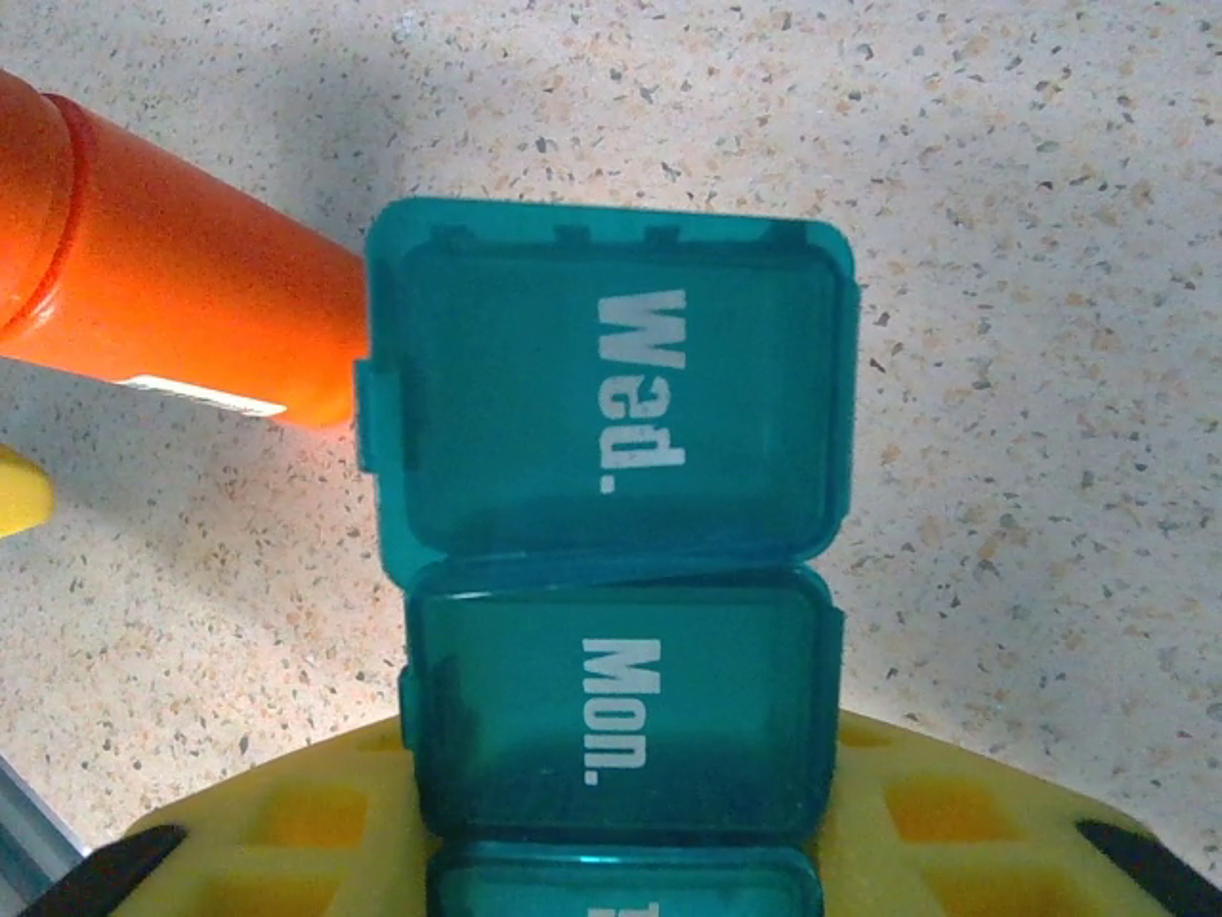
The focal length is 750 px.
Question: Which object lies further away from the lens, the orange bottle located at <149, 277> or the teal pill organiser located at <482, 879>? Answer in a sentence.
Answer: That's the orange bottle.

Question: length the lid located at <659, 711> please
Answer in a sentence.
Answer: My estimate is 40 mm.

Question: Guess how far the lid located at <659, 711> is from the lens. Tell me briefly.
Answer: 68 mm.

